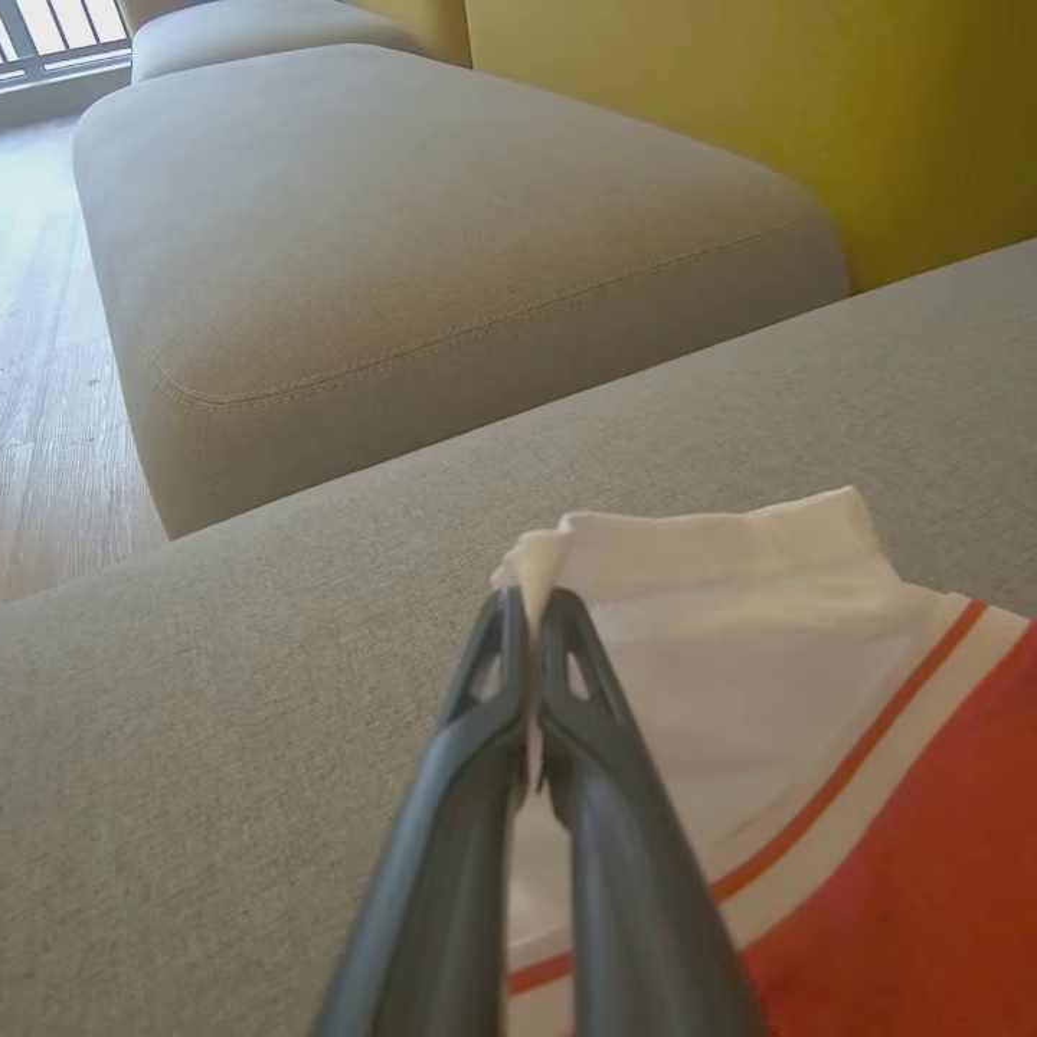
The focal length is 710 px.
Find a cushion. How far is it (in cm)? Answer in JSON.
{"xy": [411, 247], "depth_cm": 49.3}
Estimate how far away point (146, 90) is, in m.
1.030
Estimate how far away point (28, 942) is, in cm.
16.1
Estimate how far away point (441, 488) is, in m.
0.271
